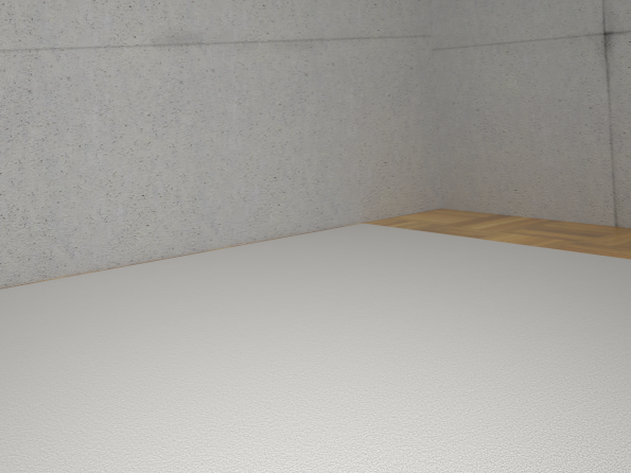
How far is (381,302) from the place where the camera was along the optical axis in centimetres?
396

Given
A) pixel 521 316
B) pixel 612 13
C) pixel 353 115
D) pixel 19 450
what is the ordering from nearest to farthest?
1. pixel 19 450
2. pixel 521 316
3. pixel 612 13
4. pixel 353 115

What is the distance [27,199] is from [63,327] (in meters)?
1.13

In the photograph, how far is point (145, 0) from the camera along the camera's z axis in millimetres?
5026

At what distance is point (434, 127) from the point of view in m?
6.39

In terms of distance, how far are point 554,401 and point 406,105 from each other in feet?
12.3

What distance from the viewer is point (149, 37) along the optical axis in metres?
5.06

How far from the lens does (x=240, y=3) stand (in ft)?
17.7

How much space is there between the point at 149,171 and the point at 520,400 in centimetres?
294

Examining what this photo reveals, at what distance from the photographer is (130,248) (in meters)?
5.14

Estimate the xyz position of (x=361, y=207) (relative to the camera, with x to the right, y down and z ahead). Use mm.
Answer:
(293, -190, 6072)

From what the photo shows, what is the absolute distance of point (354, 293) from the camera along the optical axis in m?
4.16

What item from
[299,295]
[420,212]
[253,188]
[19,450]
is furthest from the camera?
[420,212]

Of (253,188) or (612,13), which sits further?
(253,188)

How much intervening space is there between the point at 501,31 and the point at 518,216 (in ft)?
3.83

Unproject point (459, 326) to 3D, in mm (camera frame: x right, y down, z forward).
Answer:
(529, 323, 3538)

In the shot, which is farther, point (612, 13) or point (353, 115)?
point (353, 115)

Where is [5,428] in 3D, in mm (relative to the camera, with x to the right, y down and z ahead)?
(-884, 543, 2765)

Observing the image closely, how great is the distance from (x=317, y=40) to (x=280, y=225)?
1165 millimetres

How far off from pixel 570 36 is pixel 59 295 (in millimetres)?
3182

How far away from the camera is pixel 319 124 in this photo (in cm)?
581

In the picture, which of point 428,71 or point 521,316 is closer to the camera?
point 521,316

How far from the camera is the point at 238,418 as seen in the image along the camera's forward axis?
2736 mm
